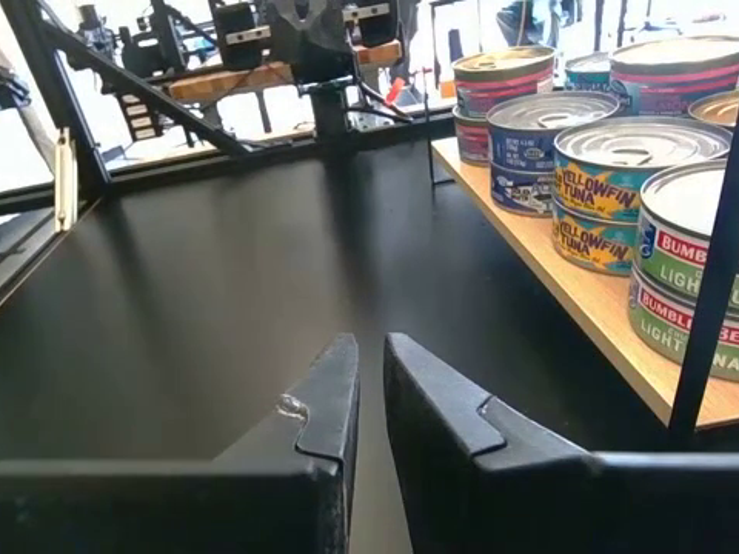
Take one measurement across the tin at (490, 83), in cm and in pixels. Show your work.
Actual size ≈ 7.5 cm
Opposite edges: (456, 90), (551, 72)
Size in pixels = sqrt((551 - 456)^2 + (90 - 72)^2) = 97 px
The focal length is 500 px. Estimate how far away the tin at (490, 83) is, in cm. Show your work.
Depth = focal length * actual size / size in pixels = 500 * 7.5 / 97 = 38.7 cm
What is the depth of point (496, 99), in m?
0.411
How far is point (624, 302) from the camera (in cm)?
25.1
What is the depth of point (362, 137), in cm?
71.5
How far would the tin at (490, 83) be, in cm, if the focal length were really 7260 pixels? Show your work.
Depth = focal length * actual size / size in pixels = 7260 * 7.5 / 97 = 561.3 cm
